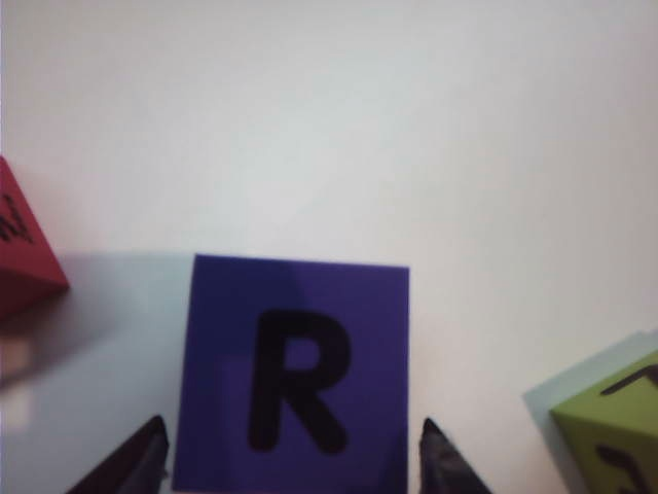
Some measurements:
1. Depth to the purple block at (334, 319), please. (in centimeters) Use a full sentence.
In camera coordinates, the purple block at (334, 319) has a depth of 10.4 centimeters.
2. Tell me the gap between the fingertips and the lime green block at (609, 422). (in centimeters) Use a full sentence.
From the end effector fingertips to the lime green block at (609, 422) it is 9.0 centimeters.
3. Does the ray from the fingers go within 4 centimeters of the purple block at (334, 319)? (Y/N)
Y.
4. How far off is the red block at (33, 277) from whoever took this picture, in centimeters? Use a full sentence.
The image puts the red block at (33, 277) at a depth of 13.2 centimeters.
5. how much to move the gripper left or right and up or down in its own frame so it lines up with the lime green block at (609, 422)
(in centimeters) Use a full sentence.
In the end effector's frame, pointing the fingers straight at the lime green block at (609, 422) calls for a shift of 8.3 centimeters to the right and 2.4 centimeters down.
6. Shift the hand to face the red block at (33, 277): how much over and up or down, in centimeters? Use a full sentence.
Depth aside, aligning with the red block at (33, 277) needs a move of 7.7 centimeters to the left and 0.8 centimeters up.
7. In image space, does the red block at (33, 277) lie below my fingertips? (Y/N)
N.
